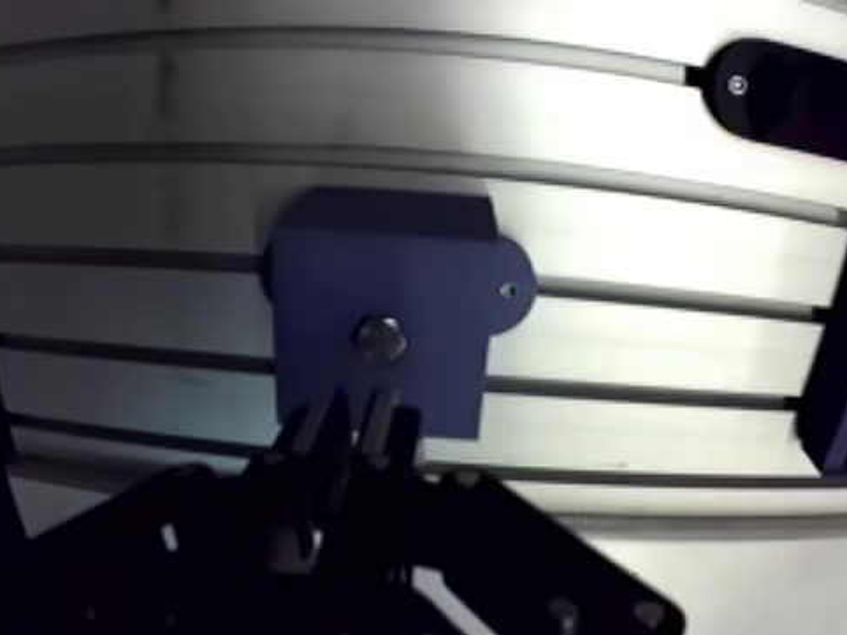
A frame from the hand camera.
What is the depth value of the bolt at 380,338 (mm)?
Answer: Close to 224 mm.
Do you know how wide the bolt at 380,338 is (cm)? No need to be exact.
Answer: Roughly 2 cm.
